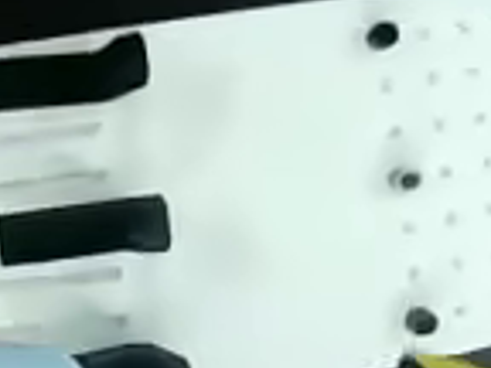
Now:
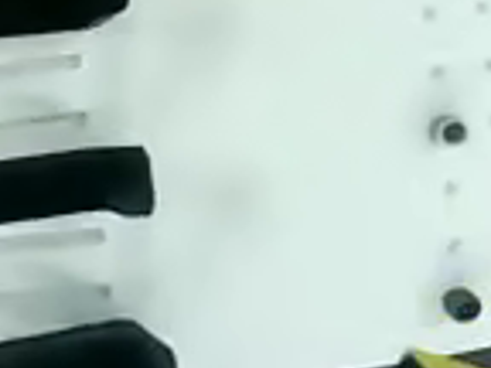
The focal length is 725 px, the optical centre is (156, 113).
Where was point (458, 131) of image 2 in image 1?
[413, 179]
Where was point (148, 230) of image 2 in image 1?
[158, 267]
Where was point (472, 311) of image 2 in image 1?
[429, 327]
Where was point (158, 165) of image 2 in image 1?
[173, 210]
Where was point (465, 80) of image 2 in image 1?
[418, 137]
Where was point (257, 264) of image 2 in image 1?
[250, 293]
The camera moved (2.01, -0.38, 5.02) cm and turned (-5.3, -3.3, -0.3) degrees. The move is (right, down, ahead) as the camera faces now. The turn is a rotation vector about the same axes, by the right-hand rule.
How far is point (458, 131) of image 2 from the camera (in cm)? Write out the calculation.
In image 1: (413, 179)
Lens distortion: too large to triangulate
Depth by eye ≈ 22.4 cm
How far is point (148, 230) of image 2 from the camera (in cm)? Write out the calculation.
In image 1: (158, 267)
Lens distortion: small
Without the rotation = (158, 267) rotated by (5.3, 3.3, 0.3) degrees = (199, 198)
Shift in x = 199 - 148 = 51 px
Pixels from centre = 199 - 156 = 43 px
Depth = (focal length · move right - pixels from centre · move ahead) / shift = (725 · 2.01 - 43 · 5.02) / 51 = (1457.25 - 215.86) / 51 = 1241.39 / 51 = 24.3 cm
